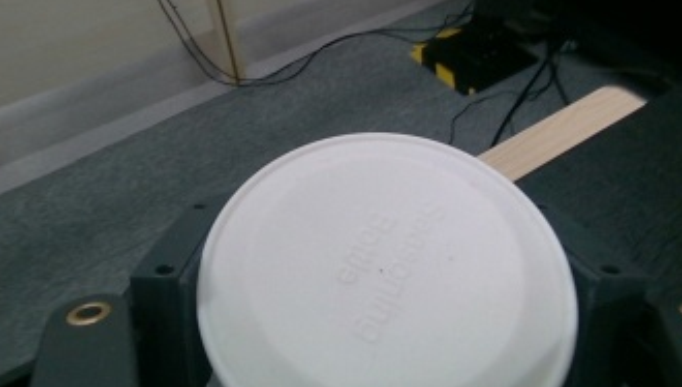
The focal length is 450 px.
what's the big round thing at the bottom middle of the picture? a white round lid
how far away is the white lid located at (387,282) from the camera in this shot 0.079 metres
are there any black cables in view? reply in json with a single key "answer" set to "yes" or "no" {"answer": "yes"}
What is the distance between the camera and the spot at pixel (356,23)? 1.954 metres
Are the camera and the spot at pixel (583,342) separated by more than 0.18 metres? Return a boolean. False
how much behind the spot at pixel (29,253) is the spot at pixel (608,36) 0.458 metres
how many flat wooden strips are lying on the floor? there's one wooden strip.
